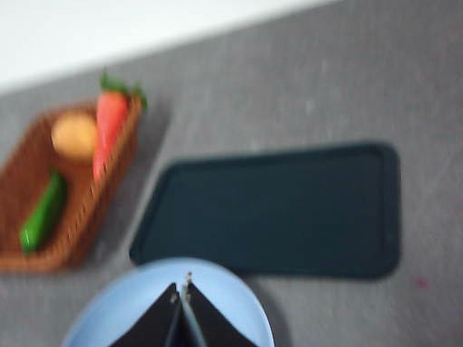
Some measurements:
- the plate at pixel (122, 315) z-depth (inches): 16.3
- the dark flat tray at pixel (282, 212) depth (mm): 418
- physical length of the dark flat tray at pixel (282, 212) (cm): 27.2
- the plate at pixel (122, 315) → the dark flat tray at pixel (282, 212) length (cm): 19.5
